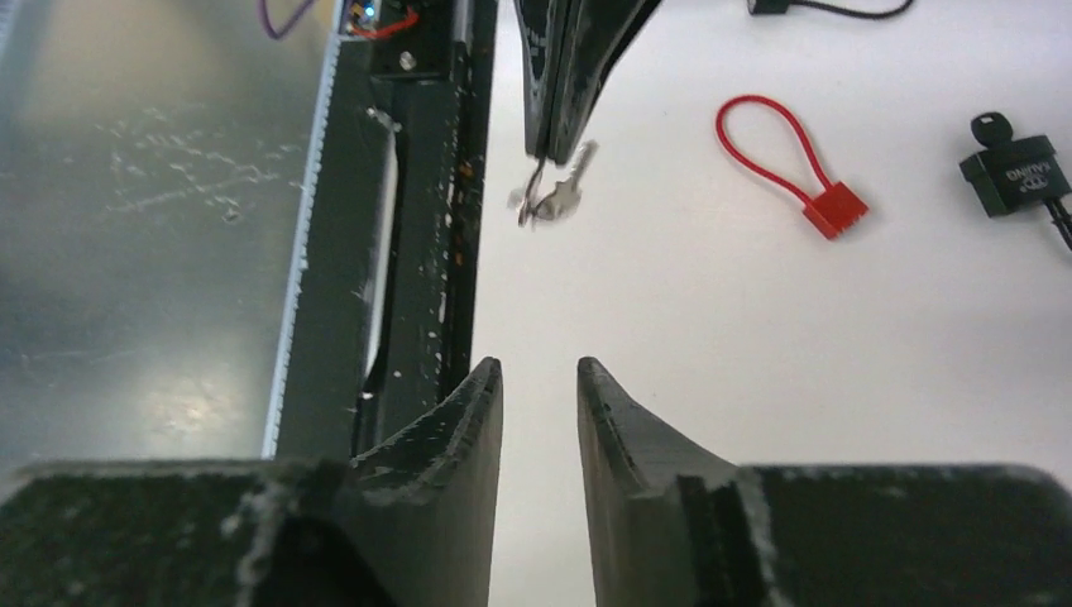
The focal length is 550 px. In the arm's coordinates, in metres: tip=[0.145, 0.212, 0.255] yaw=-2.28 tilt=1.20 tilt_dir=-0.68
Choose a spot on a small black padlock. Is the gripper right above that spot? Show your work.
Small black padlock: pixel (1014, 173)
Going straight down, the gripper lands at: (571, 437)
Gap right in the image: about 0.323 m
Gap up in the image: about 0.178 m
Image right, in the arm's axes = (cos(yaw), sin(yaw)) = (cos(-2.28), sin(-2.28)) = (-0.651, -0.759)
Image up, in the arm's axes = (-sin(yaw), cos(yaw)) = (0.759, -0.651)
Move = gap right * image right + gap up * image up = 0.323 * (-0.651, -0.759) + 0.178 * (0.759, -0.651) = (-0.075, -0.361) m
Target = tip + move = (0.145, 0.212) + (-0.075, -0.361) = (0.070, -0.149) m
Length of the move = sqrt((-0.075)^2 + (-0.361)^2) = 0.369 m
Lined up (within 0.02 m)? 0.369 >= 0.02, so no
